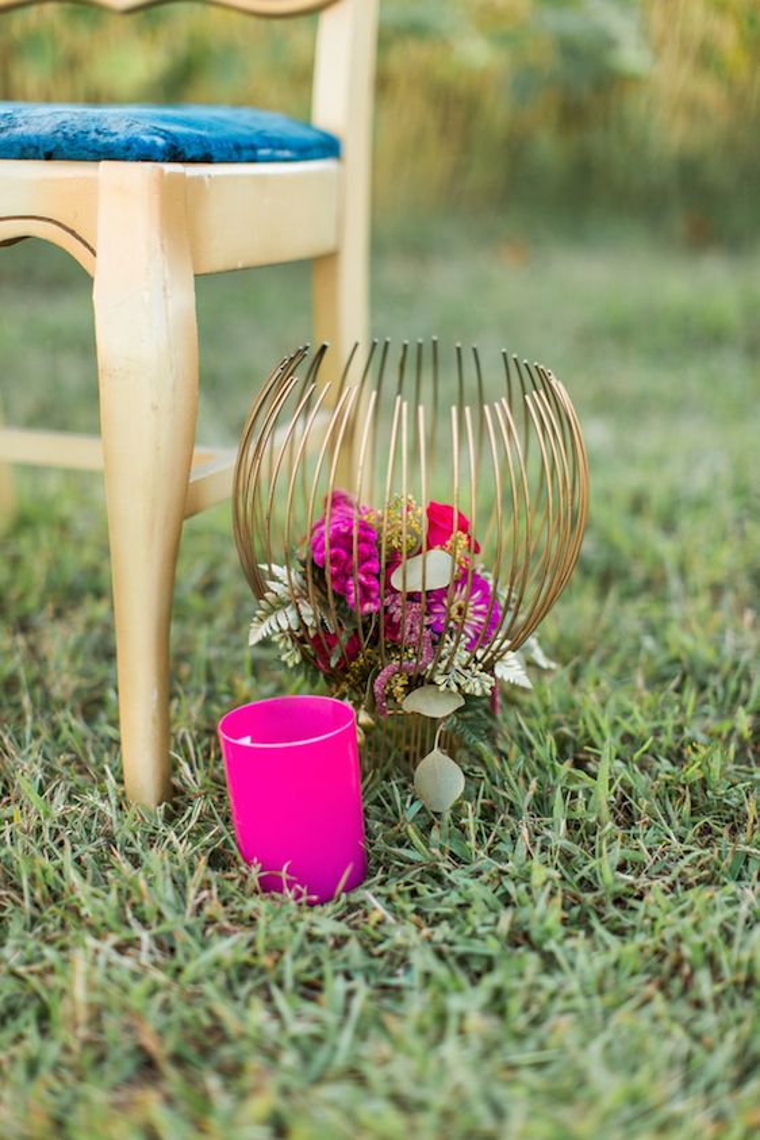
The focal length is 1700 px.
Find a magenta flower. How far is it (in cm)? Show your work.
Position in the image: (342, 553)
Endpoints: (333, 492), (367, 613)
Span in pixels = √((367 - 333)² + (613 - 492)²) = 126 px
Actual span ≈ 8.0 cm
Depth = focal length · actual span / span in pixels = 1700 · 8.0 / 126 = 107.9 cm
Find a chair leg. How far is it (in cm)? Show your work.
Position in the image: (142, 438)
Endpoints: (142, 168), (148, 801)
Span in pixels = √((148 - 142)² + (801 - 168)²) = 633 px
Actual span ≈ 39.7 cm
Depth = focal length · actual span / span in pixels = 1700 · 39.7 / 633 = 106.6 cm
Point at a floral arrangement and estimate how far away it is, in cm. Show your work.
Position in the image: (396, 618)
Endpoints: (313, 526), (491, 724)
Span in pixels = √((491 - 313)² + (724 - 526)²) = 266 px
Actual span ≈ 17.0 cm
Depth = focal length · actual span / span in pixels = 1700 · 17.0 / 266 = 108.6 cm
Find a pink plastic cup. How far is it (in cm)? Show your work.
Position in the image: (298, 794)
Endpoints: (276, 697), (319, 899)
Span in pixels = √((319 - 276)² + (899 - 697)²) = 207 px
Actual span ≈ 12.7 cm
Depth = focal length · actual span / span in pixels = 1700 · 12.7 / 207 = 104.3 cm
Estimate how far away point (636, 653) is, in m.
1.379
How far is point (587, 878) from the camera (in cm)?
106.1
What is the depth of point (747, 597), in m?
1.476
